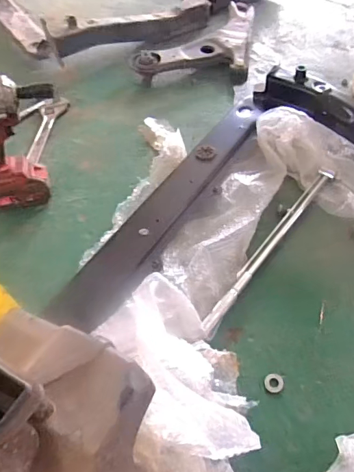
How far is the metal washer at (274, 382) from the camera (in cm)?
65.1
